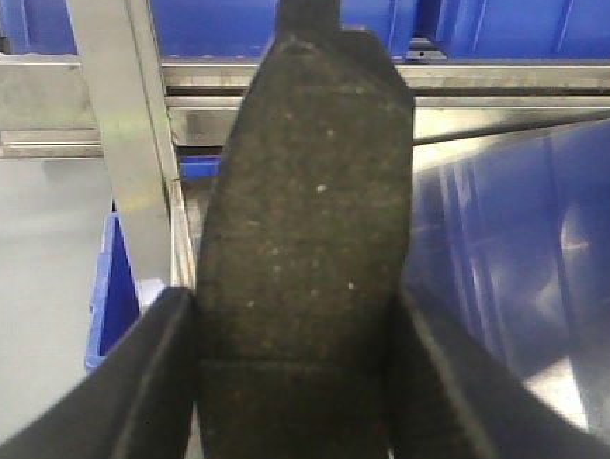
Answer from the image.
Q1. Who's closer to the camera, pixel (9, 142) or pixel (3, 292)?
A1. Pixel (9, 142)

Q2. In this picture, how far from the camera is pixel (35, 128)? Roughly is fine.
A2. Approximately 651 mm

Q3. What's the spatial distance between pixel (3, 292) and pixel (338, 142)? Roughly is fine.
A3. Approximately 1898 mm

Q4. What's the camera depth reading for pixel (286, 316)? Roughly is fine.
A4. Approximately 112 mm

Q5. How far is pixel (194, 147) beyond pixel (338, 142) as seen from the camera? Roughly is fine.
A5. Approximately 548 mm

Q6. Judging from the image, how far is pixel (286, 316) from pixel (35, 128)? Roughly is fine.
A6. Approximately 605 mm

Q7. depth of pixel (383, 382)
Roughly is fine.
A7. Approximately 117 mm

